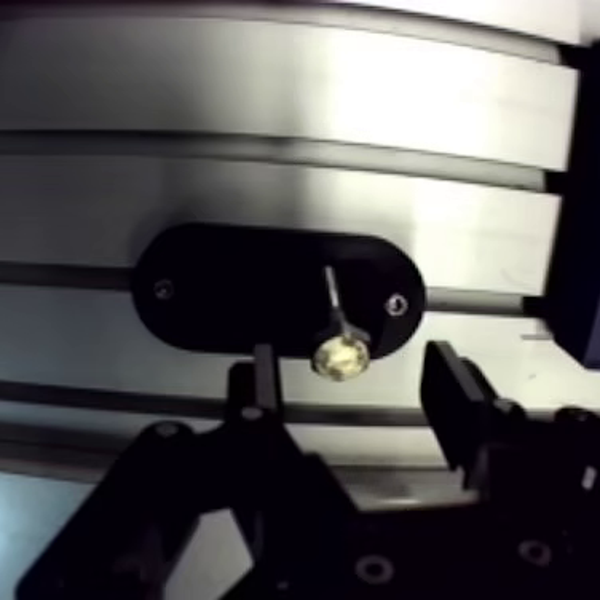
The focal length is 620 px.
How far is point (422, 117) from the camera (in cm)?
20.2
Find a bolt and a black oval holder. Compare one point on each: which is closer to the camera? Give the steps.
Bolt: at (339, 351), depth ≈ 17.5 cm
Black oval holder: at (209, 288), depth ≈ 21.1 cm
Depths: 17.5 < 21.1
Closer to the camera: bolt
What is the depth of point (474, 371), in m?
0.158
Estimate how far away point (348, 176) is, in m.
0.210
